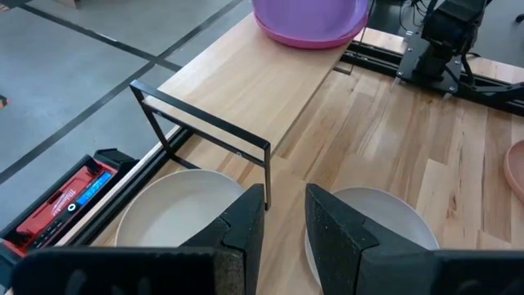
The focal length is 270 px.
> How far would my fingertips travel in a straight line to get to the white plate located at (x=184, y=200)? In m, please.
0.356 metres
